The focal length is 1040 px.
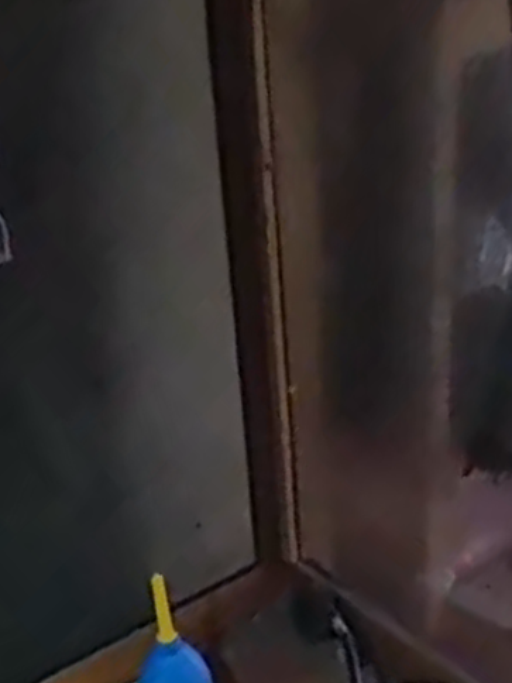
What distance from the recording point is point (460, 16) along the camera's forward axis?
2.513ft

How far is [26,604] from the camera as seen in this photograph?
743mm

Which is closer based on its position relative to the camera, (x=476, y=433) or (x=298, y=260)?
(x=298, y=260)

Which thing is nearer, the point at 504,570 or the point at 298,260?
the point at 298,260

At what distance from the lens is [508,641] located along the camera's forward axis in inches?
39.17

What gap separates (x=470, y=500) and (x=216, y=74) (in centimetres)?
56.2

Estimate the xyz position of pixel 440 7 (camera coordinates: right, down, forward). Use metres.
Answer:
(0.130, -0.234, 0.776)

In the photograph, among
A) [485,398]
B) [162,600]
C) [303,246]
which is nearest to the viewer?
[162,600]

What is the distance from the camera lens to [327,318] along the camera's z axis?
35.66 inches

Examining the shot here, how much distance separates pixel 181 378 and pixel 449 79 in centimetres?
31.1

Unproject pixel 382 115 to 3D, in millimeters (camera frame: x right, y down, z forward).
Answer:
(108, -191, 925)

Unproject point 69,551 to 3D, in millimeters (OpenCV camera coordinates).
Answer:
(-138, 155, 749)

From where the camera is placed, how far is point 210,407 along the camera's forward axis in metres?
0.752

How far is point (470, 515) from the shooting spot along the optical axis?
105.0 cm

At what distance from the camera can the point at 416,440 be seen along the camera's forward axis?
3.360 ft

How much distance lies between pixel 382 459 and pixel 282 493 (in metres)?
0.299

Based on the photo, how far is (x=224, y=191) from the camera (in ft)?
2.195

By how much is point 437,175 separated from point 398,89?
0.078 m

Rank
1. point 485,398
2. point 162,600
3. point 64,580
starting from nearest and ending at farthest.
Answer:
point 162,600, point 64,580, point 485,398

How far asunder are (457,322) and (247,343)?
11.07 inches

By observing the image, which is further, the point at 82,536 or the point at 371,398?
the point at 371,398

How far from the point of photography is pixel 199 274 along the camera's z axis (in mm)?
709

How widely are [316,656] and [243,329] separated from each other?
239 millimetres
